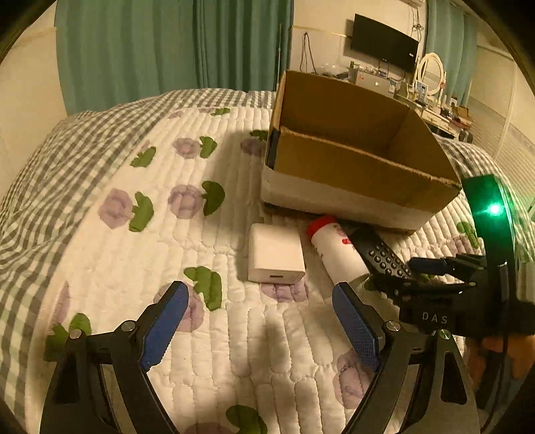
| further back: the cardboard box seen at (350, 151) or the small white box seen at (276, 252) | the small white box |
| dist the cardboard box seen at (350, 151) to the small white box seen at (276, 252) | 4.2 in |
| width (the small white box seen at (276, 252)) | 2.0 in |
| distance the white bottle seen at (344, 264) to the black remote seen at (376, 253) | 2.1 in |
